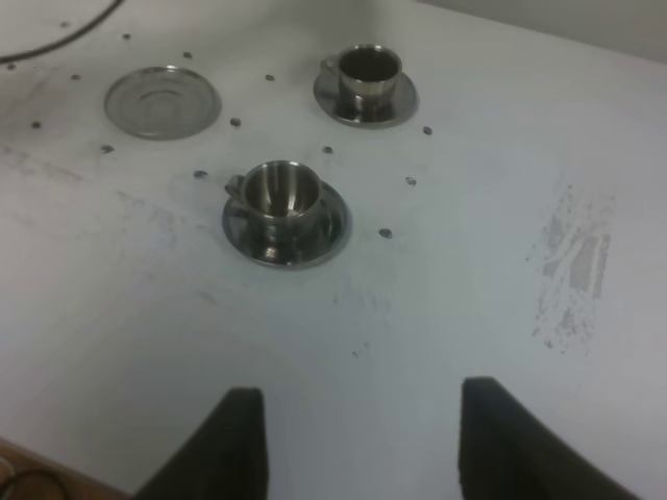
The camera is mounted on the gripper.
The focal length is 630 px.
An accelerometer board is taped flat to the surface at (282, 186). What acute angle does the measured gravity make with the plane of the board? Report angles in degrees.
40
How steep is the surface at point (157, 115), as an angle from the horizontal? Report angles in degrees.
1
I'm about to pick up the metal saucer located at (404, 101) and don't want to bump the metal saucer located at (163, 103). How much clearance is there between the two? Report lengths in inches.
3.3
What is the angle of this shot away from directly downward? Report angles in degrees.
41
